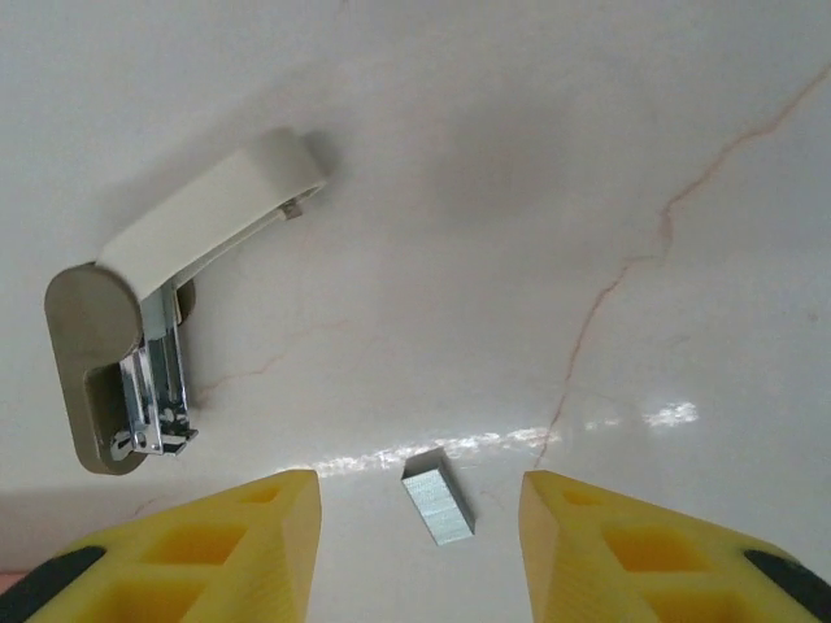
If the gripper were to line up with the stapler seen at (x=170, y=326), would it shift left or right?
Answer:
left
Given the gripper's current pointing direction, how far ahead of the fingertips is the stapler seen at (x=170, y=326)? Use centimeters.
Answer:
5.7 cm
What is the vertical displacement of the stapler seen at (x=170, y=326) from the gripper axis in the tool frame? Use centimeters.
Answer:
up: 0.4 cm
